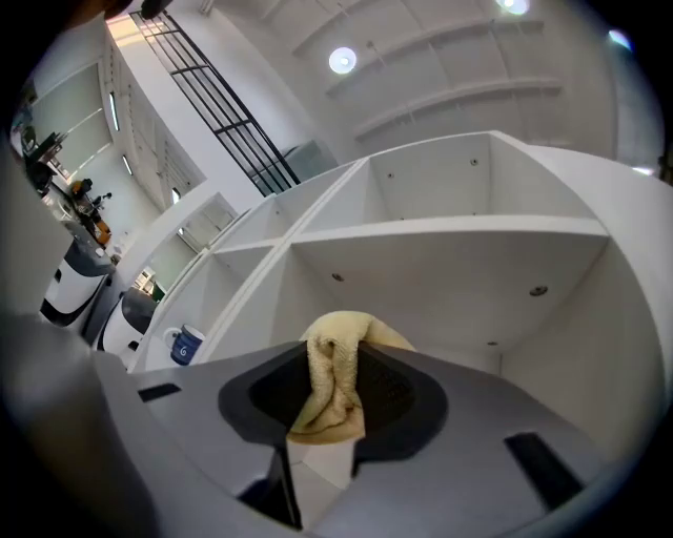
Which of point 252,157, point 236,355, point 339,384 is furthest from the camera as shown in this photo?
point 252,157

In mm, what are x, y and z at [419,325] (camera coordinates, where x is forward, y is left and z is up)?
(187, -107, -78)

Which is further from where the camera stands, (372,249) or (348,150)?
(348,150)

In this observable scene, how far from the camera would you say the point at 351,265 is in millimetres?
148

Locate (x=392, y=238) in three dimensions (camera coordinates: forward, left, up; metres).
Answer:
(0.103, -0.038, 0.019)

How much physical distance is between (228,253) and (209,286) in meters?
0.189

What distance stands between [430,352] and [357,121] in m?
3.670

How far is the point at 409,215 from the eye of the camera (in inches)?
15.27

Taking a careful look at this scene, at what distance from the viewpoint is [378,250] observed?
11.8 cm

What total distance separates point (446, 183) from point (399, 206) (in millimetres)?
129

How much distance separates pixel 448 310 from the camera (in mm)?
135

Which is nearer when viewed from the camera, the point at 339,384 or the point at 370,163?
the point at 339,384

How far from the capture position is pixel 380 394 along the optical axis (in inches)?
2.57

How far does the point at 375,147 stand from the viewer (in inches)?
106.21

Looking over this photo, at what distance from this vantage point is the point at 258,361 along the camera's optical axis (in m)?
0.061

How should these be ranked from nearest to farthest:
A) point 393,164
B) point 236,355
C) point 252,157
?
point 236,355, point 393,164, point 252,157

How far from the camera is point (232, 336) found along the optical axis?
0.117m

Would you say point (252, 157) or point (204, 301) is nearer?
point (204, 301)

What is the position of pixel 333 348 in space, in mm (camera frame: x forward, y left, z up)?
(87, 2, -48)

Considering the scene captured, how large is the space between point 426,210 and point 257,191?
2278 millimetres

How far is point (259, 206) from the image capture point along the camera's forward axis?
544 millimetres

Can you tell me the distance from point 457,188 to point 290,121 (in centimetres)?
366.2

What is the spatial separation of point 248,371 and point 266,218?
0.615 meters
